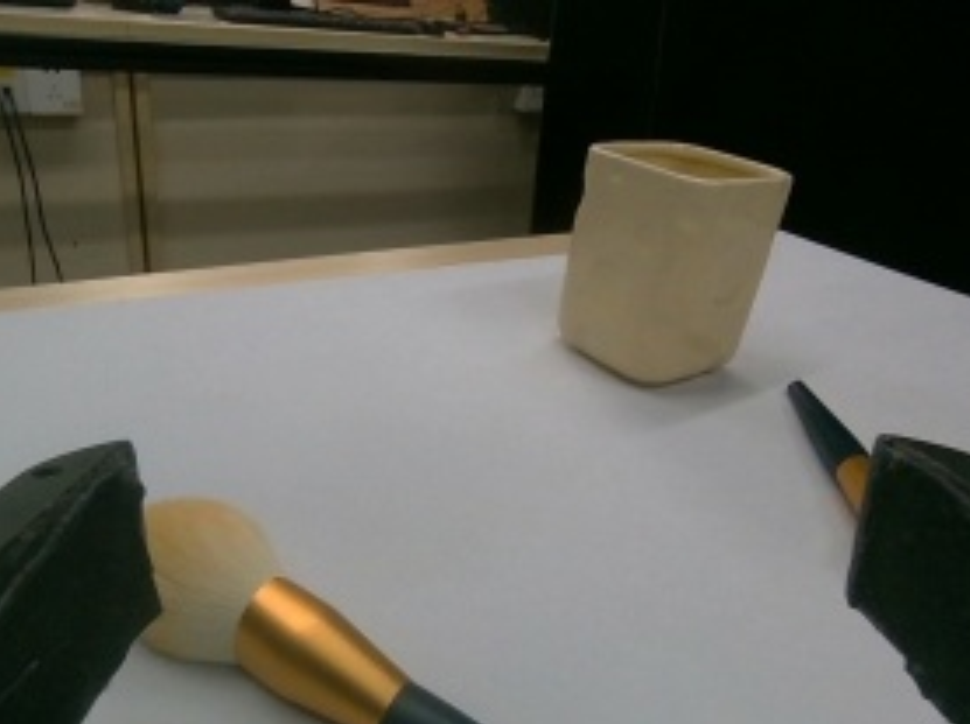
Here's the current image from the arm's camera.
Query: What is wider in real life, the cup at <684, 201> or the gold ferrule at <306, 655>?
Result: cup
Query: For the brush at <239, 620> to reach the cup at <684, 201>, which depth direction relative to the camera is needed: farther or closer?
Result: farther
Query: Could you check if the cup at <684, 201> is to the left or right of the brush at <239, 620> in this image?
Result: right
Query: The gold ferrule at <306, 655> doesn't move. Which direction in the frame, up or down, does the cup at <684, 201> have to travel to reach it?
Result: down
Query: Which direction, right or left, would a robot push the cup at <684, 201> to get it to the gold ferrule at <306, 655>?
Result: left
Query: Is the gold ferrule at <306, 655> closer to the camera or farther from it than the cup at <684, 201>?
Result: closer
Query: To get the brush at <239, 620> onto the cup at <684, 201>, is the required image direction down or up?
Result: up
